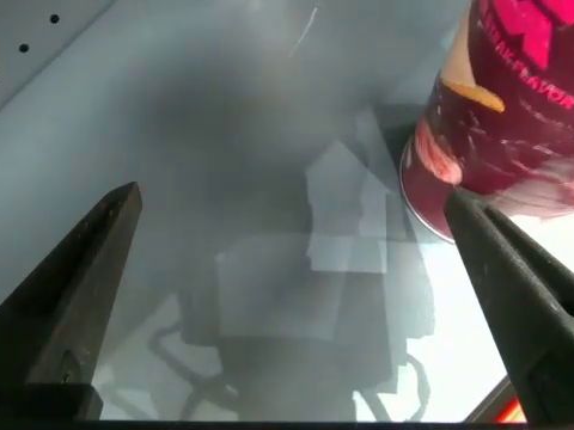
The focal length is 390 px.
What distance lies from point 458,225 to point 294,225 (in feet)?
0.243

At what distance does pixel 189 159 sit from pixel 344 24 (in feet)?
0.339

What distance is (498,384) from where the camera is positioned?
0.152 m

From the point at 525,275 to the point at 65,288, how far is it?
100 millimetres

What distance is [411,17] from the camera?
0.199 metres

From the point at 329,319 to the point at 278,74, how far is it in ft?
0.395

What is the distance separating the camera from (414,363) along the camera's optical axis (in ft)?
0.515

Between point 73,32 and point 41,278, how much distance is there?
19.3 centimetres

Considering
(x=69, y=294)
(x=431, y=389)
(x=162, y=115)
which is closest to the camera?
(x=69, y=294)

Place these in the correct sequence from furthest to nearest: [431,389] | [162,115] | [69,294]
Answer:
[162,115] > [431,389] > [69,294]

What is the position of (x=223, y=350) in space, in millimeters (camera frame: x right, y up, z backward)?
(-28, -58, -166)

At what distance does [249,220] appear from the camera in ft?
0.591

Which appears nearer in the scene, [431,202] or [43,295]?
[43,295]

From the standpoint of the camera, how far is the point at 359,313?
164mm

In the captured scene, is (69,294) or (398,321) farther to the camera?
(398,321)

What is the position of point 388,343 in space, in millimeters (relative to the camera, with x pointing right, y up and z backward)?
(40, -52, -160)

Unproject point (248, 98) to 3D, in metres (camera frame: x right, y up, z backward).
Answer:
(-0.020, 0.058, -0.196)

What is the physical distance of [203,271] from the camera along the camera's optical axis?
0.578 feet

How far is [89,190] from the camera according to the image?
0.194 meters

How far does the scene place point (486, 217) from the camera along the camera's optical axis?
4.33 inches

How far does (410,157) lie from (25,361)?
0.459ft

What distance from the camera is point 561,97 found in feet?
0.261

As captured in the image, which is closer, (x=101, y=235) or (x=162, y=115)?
(x=101, y=235)
